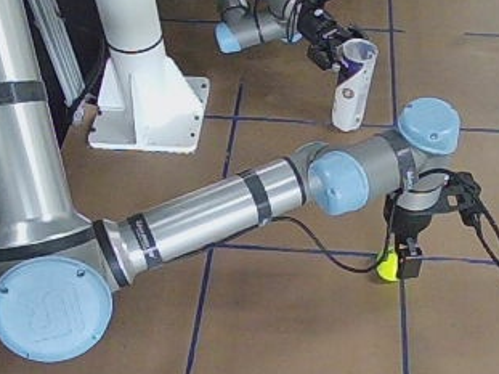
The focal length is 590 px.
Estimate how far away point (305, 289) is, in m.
1.187
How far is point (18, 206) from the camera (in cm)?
59.4
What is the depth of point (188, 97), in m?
1.437
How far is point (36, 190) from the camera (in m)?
0.598
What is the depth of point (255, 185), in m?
0.812
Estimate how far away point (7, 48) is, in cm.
56.7
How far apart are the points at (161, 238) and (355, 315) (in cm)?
49.4
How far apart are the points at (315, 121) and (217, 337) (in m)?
0.639
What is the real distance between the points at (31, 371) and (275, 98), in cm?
87.4
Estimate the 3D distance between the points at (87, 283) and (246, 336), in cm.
54.9
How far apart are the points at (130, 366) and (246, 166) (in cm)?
55.0
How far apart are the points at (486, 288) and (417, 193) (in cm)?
47.4
